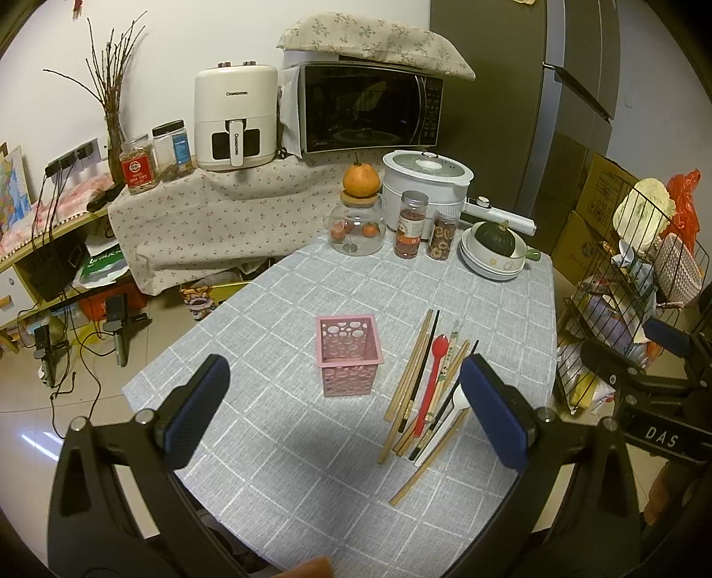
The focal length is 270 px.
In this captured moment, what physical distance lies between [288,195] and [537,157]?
769 millimetres

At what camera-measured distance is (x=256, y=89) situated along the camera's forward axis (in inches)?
21.04

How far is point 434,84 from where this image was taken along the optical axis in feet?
2.081

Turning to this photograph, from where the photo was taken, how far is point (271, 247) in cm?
76.4

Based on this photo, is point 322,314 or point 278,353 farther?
point 322,314

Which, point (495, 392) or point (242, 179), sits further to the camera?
point (242, 179)

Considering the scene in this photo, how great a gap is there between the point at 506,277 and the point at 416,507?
50.1cm

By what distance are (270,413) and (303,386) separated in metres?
0.064

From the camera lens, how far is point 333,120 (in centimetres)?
61.2

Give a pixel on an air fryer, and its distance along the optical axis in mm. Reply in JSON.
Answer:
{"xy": [235, 124], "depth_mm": 523}

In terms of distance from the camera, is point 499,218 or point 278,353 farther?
point 499,218

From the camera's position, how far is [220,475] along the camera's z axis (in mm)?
260

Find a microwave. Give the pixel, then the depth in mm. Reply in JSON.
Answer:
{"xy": [370, 109], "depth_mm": 626}

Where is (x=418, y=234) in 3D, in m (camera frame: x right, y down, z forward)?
(0.162, -0.100, 0.573)

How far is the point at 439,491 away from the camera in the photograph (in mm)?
255

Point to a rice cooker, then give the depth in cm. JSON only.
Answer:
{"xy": [425, 186], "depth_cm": 55.8}

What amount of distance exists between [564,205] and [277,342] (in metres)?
1.165

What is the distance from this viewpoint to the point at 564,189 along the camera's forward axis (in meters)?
0.747

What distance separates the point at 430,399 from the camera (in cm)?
35.0

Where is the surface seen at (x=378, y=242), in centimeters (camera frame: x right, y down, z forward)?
(7.9, -8.5, 61.7)
